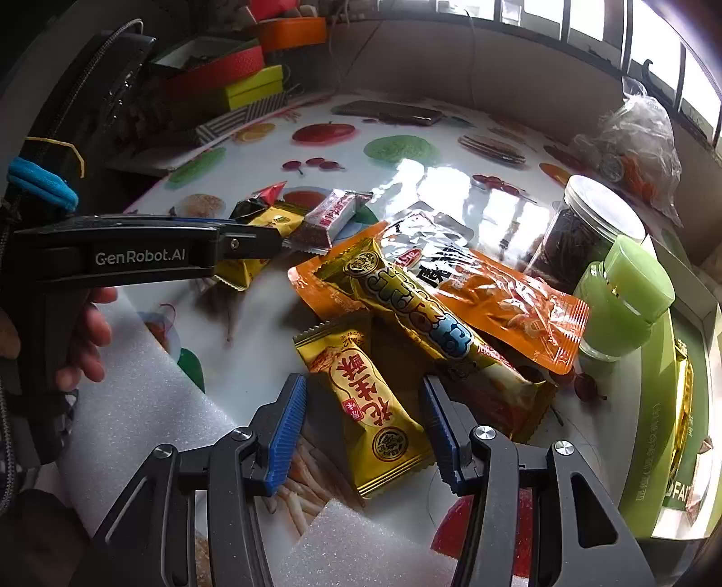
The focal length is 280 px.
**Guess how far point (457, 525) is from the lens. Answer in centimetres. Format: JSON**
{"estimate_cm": 8.7}

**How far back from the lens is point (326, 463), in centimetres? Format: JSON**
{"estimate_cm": 10.8}

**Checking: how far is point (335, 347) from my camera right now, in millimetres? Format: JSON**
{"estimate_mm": 121}

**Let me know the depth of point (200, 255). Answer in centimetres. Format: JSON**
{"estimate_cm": 8.7}

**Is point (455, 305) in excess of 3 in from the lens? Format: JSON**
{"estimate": true}

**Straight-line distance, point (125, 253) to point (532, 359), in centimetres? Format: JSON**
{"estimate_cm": 16.1}

